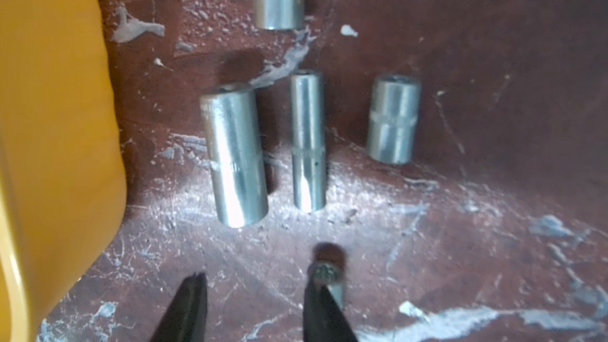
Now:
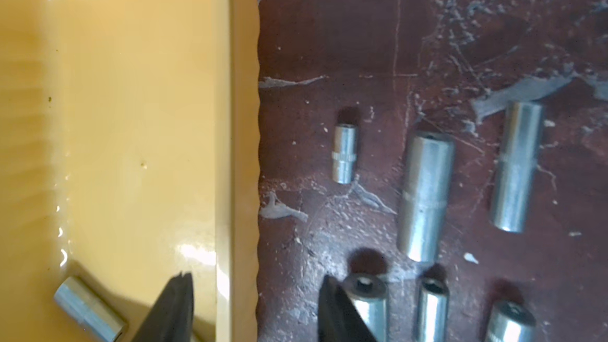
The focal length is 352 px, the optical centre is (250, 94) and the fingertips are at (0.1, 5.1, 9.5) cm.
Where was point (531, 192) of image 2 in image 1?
out of view
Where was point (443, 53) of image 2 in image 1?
out of view
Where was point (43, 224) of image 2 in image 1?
out of view
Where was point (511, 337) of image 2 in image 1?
[391, 104]
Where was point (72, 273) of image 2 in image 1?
out of view
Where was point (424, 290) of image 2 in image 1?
[293, 77]
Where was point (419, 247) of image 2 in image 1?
[274, 8]
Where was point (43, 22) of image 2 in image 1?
out of view
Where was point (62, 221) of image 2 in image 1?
out of view
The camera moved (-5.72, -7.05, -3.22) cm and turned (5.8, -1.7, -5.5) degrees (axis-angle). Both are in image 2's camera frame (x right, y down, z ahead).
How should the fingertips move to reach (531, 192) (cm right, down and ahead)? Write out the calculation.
In image 1: out of view, so can't triangulate
Estimated depth: about 13.5 cm
Right of the camera: about 10.8 cm
Down from the camera: about 3.5 cm
Offset = (right, down, depth) - fingertips = (10.8, 3.5, 13.5) - (0.1, 5.1, 9.5) = (10.7, -1.6, 4.0) cm
Between the fingers? no
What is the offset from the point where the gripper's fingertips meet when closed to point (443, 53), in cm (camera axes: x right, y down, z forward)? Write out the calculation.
In image 1: out of view, so can't triangulate
Estimated depth: about 14.7 cm
Right of the camera = (x - centre x) * depth / focal length = (443 - 250) * 14.7 / 352 = 8.1 cm
Down from the camera = (y - centre y) * depth / focal length = (53 - 94) * 14.7 / 352 = -1.7 cm
Offset = (right, down, depth) - fingertips = (8.1, -1.7, 14.7) - (0.1, 5.1, 9.5) = (8.0, -6.8, 5.2) cm
Between the fingers? no
